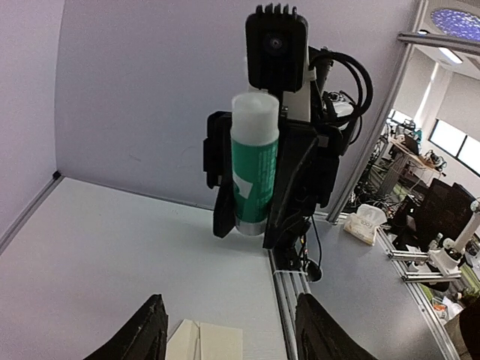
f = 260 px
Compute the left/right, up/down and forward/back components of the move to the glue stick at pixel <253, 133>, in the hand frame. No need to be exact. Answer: 1 cm to the right, 6 cm up, 3 cm forward.
